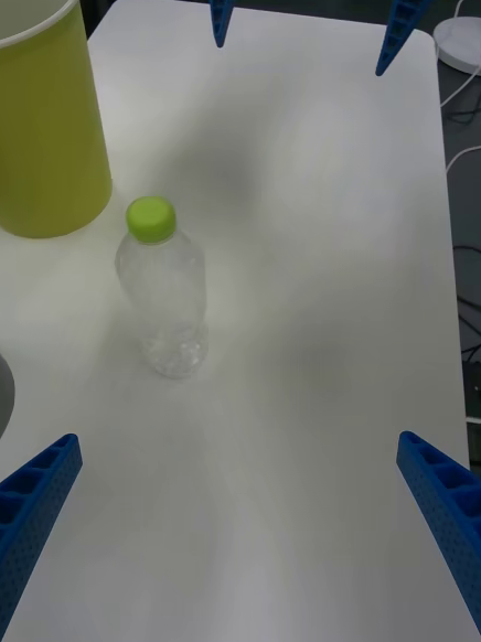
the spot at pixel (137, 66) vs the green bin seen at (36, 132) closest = the green bin seen at (36, 132)
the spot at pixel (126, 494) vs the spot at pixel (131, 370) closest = the spot at pixel (126, 494)
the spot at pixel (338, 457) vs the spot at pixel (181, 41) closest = the spot at pixel (338, 457)
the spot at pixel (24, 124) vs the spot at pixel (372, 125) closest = the spot at pixel (24, 124)
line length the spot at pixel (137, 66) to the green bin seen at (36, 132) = 395 millimetres
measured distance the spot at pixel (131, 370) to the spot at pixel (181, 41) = 625 millimetres
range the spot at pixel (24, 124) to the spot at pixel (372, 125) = 481 millimetres
